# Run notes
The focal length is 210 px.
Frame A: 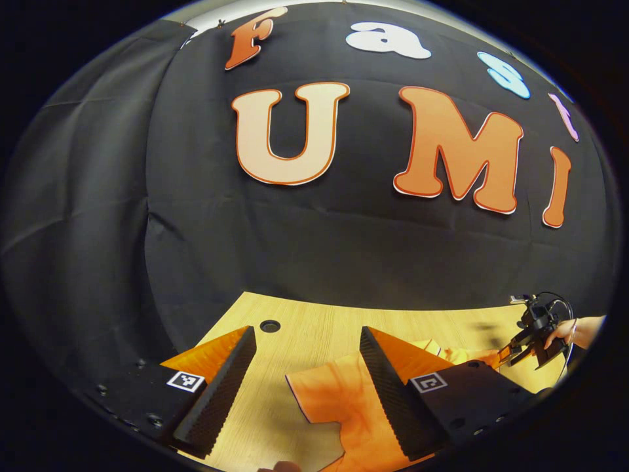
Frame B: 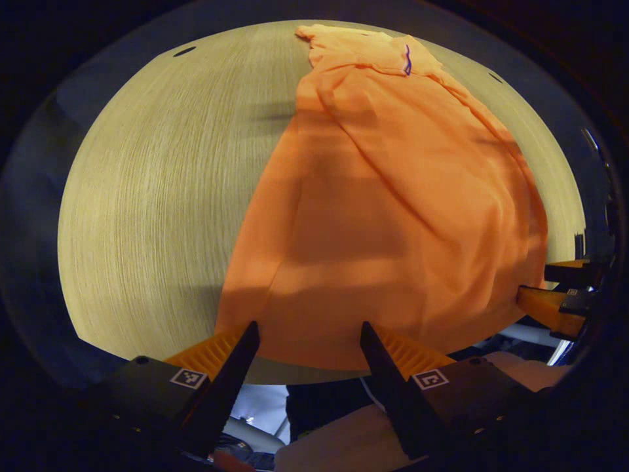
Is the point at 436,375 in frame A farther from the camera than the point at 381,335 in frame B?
Nope.
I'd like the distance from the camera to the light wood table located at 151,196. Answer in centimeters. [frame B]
15.5 cm.
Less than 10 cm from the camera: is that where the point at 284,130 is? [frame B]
Nope.
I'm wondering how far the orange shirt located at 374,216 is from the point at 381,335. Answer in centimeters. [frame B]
10.0 cm.
